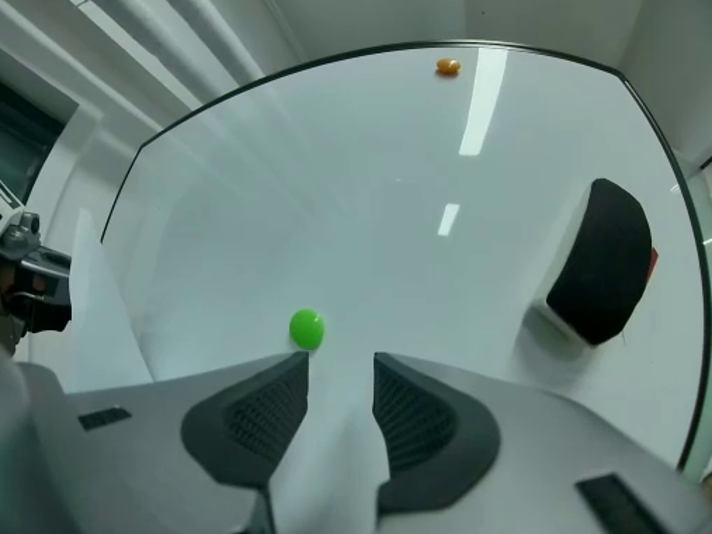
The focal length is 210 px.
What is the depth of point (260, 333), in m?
0.173
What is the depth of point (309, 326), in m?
0.155
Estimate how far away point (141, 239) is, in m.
0.314
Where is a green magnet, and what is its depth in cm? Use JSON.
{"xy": [305, 329], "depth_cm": 15.5}
